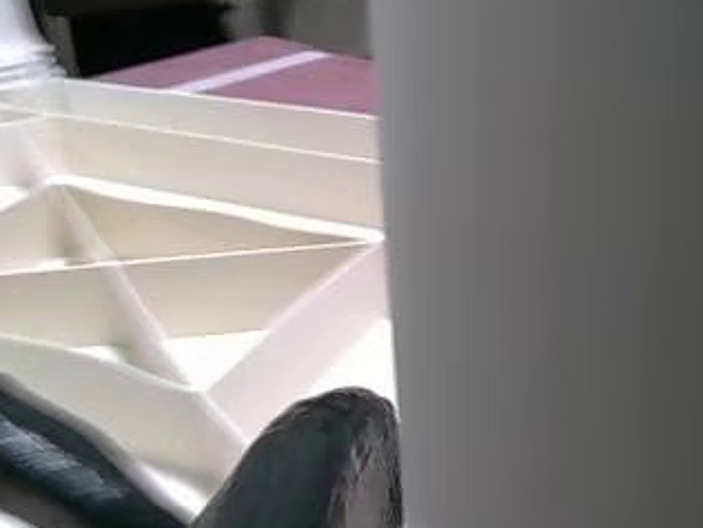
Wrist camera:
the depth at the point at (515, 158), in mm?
56 millimetres
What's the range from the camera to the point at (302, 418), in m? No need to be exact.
0.09 metres
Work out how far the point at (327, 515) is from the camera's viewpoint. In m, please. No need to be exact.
0.07 metres
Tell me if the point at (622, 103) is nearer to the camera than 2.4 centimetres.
no
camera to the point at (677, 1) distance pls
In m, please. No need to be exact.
0.05 metres
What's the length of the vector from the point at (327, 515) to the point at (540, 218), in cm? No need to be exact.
3 centimetres
